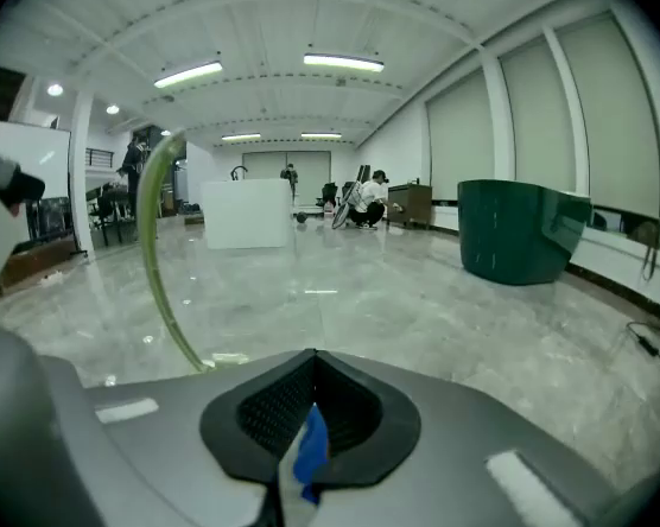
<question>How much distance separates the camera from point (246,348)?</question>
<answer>0.397 m</answer>
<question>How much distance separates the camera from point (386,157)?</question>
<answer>4.174 m</answer>
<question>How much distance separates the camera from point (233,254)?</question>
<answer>1.225 m</answer>
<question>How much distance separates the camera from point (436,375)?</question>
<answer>0.323 m</answer>
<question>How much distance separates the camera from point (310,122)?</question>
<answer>4.176 m</answer>
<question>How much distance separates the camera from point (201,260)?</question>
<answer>1.070 m</answer>
